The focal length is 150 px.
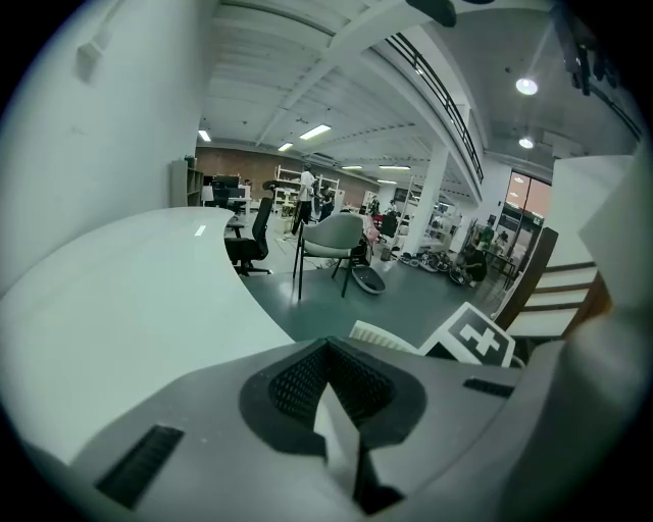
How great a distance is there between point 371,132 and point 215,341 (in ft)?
14.18

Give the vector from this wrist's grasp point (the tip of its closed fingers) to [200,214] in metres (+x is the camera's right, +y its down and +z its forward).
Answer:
(-0.474, -0.233, 0.367)

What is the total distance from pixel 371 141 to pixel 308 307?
170.25 inches

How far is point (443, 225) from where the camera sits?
167.44 inches

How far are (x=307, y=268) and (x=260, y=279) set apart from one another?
3.021 feet

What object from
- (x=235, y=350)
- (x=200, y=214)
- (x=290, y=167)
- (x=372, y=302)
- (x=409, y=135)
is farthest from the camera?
(x=290, y=167)

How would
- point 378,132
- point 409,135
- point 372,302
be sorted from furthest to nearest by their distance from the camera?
point 378,132, point 409,135, point 372,302

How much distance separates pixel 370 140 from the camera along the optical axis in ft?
10.04

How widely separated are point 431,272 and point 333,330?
8.502 feet

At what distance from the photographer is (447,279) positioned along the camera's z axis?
2.55 meters

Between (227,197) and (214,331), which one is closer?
(214,331)

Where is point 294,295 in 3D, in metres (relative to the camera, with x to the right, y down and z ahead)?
(-0.276, 0.301, 1.378)

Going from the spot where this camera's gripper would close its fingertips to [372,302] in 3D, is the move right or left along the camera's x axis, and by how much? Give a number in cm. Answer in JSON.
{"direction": "right", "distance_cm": 48.5}

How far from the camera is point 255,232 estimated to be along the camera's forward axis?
168.3 centimetres

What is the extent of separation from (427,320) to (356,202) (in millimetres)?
4723

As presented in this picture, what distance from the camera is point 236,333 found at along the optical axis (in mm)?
125

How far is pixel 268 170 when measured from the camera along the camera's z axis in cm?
481.6

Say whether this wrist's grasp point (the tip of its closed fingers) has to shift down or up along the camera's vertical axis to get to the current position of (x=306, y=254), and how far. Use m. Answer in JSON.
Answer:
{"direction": "up", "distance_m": 0.116}

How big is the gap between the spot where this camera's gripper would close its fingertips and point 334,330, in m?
1.09

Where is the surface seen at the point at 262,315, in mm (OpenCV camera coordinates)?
(-66, 57, 153)

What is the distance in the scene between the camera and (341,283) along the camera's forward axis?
1713 millimetres

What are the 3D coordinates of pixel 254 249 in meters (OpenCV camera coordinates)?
(-0.753, -0.139, 1.577)

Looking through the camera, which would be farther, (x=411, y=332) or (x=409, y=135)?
(x=409, y=135)

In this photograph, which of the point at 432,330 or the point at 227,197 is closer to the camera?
the point at 432,330

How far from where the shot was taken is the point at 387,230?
4337mm

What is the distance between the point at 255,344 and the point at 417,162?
564.9cm

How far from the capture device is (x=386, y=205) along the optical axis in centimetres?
514.1
